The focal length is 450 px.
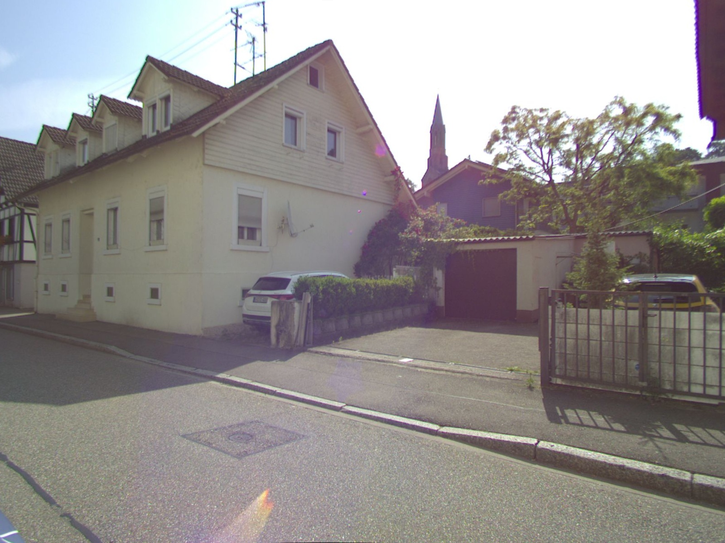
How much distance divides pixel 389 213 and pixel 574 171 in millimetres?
11879

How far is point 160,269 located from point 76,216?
22.2 feet

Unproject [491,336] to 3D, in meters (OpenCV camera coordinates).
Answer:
(3.00, 1.49, 10.79)

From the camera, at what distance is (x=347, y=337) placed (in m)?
10.7

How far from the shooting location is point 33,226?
2237 centimetres

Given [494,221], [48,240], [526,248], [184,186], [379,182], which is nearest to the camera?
[184,186]

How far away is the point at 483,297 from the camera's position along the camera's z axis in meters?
14.3

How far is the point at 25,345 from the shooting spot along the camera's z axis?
11062 millimetres

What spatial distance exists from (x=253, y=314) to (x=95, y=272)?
822 cm

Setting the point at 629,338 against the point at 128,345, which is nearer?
the point at 629,338

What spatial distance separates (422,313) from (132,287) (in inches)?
350

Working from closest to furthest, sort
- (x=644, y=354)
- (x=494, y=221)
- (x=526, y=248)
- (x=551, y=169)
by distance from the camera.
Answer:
(x=644, y=354) → (x=526, y=248) → (x=551, y=169) → (x=494, y=221)

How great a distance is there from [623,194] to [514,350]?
21051 millimetres

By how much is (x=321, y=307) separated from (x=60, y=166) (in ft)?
48.6

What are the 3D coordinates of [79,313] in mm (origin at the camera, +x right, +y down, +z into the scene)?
(-10047, 1463, 15382)

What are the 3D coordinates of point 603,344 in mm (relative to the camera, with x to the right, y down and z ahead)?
(3110, 918, 6093)

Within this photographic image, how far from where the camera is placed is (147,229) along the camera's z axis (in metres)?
13.1

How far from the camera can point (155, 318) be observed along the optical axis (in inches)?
498

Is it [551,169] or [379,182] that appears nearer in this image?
[379,182]

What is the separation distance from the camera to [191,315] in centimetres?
1150

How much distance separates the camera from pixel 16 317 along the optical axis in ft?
61.1

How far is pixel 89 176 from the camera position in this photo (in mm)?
15870

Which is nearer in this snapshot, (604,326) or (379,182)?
(604,326)
